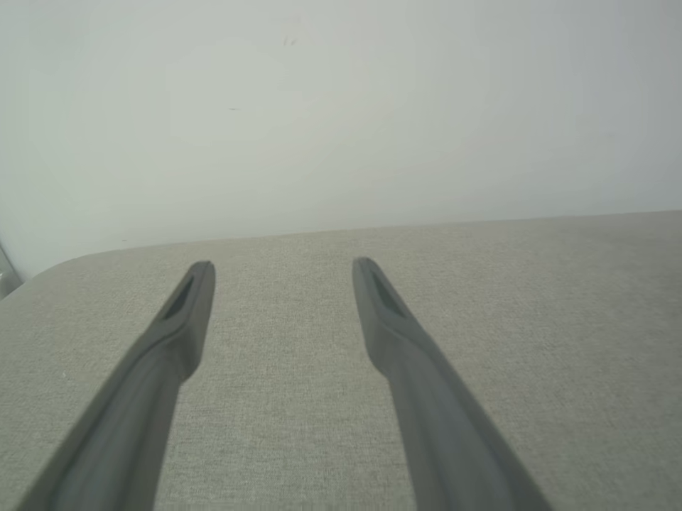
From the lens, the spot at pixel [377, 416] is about 0.233 m away.
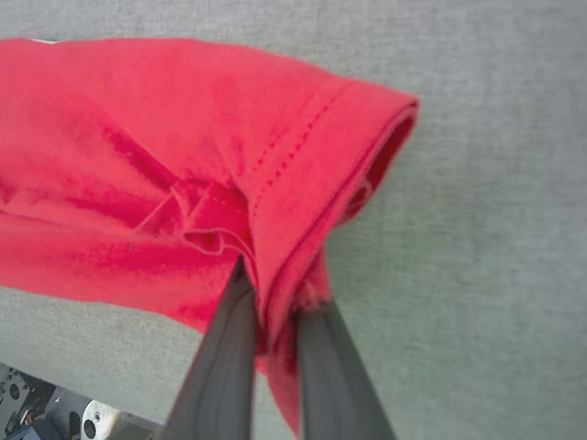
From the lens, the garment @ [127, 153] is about 0.134 m away.
